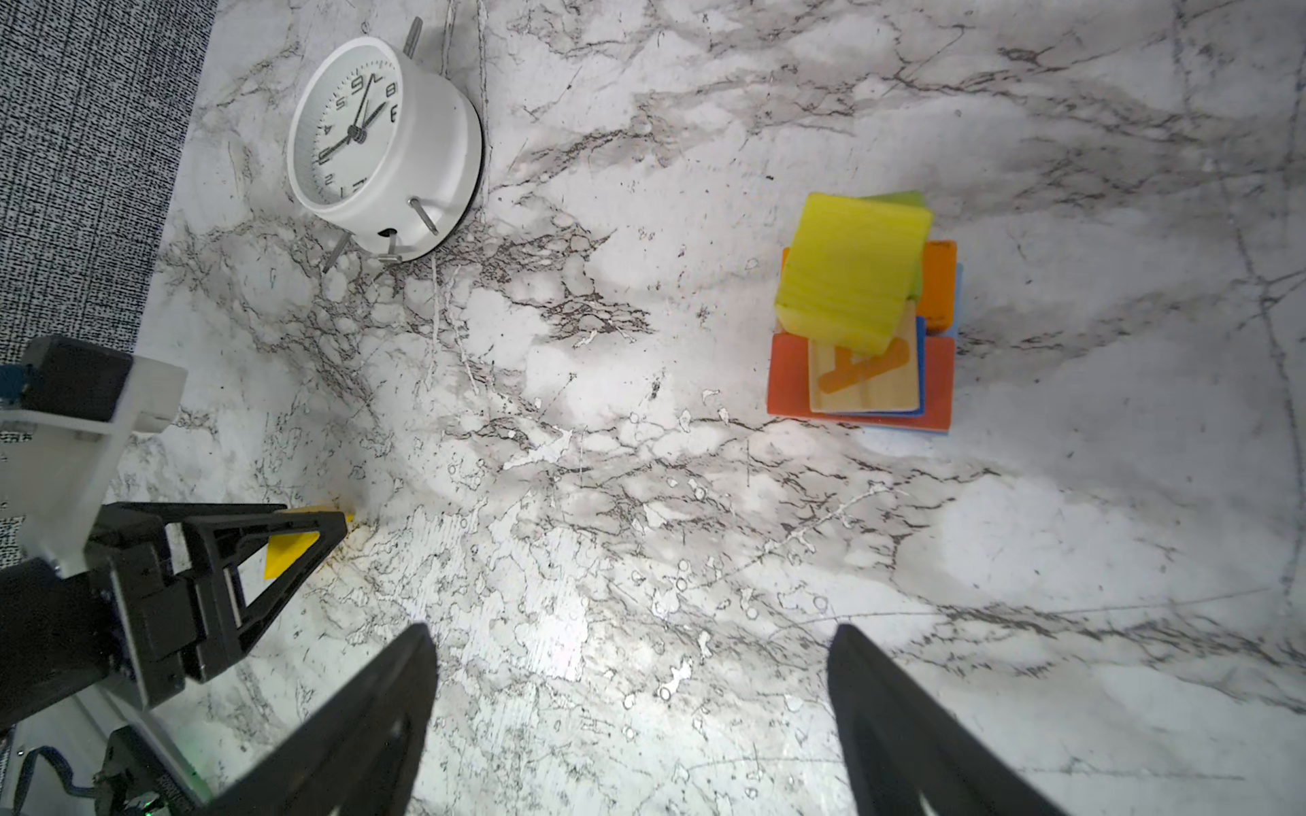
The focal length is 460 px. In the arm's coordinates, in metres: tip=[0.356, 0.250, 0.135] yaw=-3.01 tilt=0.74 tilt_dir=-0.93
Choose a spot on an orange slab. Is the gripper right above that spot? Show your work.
Orange slab: pixel (788, 375)
Going straight down, the gripper lands at: (739, 555)
Offset right in the image ≈ 0.028 m
Offset up in the image ≈ 0.068 m
Image right, in the arm's axes = (cos(yaw), sin(yaw)) = (cos(-3.01), sin(-3.01)) = (-0.991, -0.131)
Image up, in the arm's axes = (-sin(yaw), cos(yaw)) = (0.131, -0.991)
Move = offset right · image right + offset up · image up = 0.028 · (-0.991, -0.131) + 0.068 · (0.131, -0.991) = (-0.019, -0.071) m
Target = tip + move = (0.356, 0.250) + (-0.019, -0.071) = (0.337, 0.179) m
Length of the move = √((-0.019)² + (-0.071)²) = 0.073 m
Lined up (within 0.02 m)? 0.073 ≥ 0.02, so no
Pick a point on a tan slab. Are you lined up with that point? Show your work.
Tan slab: pixel (865, 381)
Going straight down, the gripper lands at: (739, 555)
Offset right in the image ≈ 0.052 m
Offset up in the image ≈ 0.059 m
Image right, in the arm's axes = (cos(yaw), sin(yaw)) = (cos(-3.01), sin(-3.01)) = (-0.991, -0.131)
Image up, in the arm's axes = (-sin(yaw), cos(yaw)) = (0.131, -0.991)
Move = offset right · image right + offset up · image up = 0.052 · (-0.991, -0.131) + 0.059 · (0.131, -0.991) = (-0.044, -0.065) m
Target = tip + move = (0.356, 0.250) + (-0.044, -0.065) = (0.312, 0.185) m
Length of the move = √((-0.044)² + (-0.065)²) = 0.078 m
Lined up (within 0.02 m)? 0.078 ≥ 0.02, so no
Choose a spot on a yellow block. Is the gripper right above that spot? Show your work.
Yellow block: pixel (851, 272)
Going straight down, the gripper lands at: (739, 555)
Offset right in the image ≈ 0.049 m
Offset up in the image ≈ 0.079 m
Image right, in the arm's axes = (cos(yaw), sin(yaw)) = (cos(-3.01), sin(-3.01)) = (-0.991, -0.131)
Image up, in the arm's axes = (-sin(yaw), cos(yaw)) = (0.131, -0.991)
Move = offset right · image right + offset up · image up = 0.049 · (-0.991, -0.131) + 0.079 · (0.131, -0.991) = (-0.038, -0.085) m
Target = tip + move = (0.356, 0.250) + (-0.038, -0.085) = (0.318, 0.165) m
Length of the move = √((-0.038)² + (-0.085)²) = 0.093 m
Lined up (within 0.02 m)? 0.093 ≥ 0.02, so no
